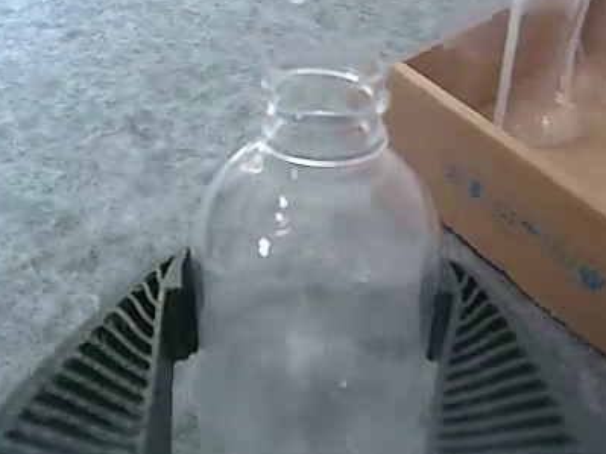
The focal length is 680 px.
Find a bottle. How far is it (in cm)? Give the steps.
Pixel: (316, 236)
Opposite edges: (199, 283), (435, 283)
Span in pixels = 435 - 199 = 236 px
Real span ≈ 4.1 cm
Depth = focal length × real span / span in pixels = 680 × 4.1 / 236 = 11.8 cm
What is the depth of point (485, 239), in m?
0.25
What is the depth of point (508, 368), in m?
0.10
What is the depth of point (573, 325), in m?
0.23
